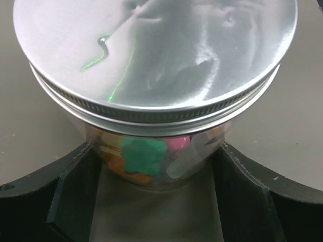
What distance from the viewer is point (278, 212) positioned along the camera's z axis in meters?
0.064

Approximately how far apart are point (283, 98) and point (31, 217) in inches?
6.46

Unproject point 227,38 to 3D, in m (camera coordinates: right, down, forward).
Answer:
(0.017, -0.022, 0.062)

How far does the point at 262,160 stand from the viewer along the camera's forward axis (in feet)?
0.493

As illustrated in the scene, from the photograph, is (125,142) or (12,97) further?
(12,97)

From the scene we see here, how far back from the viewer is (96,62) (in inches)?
2.30

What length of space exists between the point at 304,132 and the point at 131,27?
142 millimetres

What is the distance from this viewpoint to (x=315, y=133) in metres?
0.157

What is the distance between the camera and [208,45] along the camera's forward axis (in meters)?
0.061

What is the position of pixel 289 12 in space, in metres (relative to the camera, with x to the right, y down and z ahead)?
(0.036, -0.031, 0.066)

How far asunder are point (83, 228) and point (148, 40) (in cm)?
8.9

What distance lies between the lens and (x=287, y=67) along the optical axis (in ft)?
0.580

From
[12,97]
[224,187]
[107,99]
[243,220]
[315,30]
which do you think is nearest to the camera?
[107,99]

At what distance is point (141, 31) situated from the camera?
63 mm

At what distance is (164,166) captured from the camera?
0.093 m

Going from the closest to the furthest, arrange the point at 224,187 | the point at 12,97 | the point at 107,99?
the point at 107,99 < the point at 224,187 < the point at 12,97

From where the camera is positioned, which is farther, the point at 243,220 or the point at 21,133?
the point at 21,133

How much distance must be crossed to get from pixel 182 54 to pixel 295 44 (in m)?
0.166

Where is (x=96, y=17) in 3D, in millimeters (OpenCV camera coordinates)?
(-18, -29, 65)

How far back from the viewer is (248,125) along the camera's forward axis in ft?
0.522

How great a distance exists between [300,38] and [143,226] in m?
0.181

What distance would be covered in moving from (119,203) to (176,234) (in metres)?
0.037

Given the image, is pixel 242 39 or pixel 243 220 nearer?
pixel 242 39
